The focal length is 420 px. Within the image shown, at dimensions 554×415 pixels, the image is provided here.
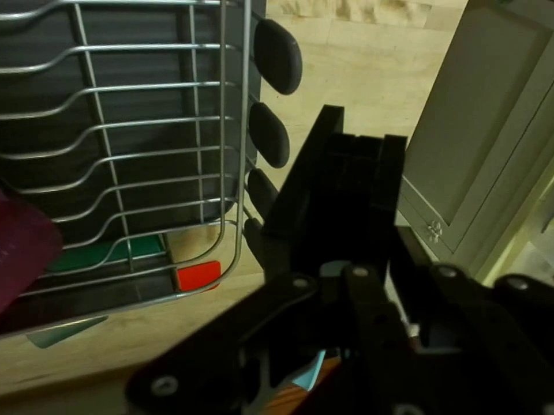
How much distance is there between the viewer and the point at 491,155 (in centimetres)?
88.8

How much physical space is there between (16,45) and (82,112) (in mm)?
58

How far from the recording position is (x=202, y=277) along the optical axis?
1.768ft

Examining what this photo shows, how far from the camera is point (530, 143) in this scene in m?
0.791

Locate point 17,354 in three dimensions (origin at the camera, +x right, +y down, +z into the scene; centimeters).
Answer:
(-32.9, 18.8, 55.7)

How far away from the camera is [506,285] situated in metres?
0.116

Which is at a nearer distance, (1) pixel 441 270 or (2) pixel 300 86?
(1) pixel 441 270

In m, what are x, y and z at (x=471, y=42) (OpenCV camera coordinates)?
(0.434, -0.369, 0.927)

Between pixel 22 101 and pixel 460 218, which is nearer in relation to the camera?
pixel 22 101

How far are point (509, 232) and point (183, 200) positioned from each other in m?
0.741

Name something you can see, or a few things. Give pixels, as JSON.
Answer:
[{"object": "cup", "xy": [308, 373]}]

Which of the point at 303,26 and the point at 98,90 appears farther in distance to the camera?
the point at 303,26

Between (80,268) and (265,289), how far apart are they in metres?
0.331

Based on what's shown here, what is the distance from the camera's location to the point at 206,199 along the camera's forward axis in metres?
0.418

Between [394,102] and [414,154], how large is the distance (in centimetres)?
72.7

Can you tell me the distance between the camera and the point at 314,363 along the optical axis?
0.413ft

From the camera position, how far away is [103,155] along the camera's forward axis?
0.358 m

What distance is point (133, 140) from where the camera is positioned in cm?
35.9
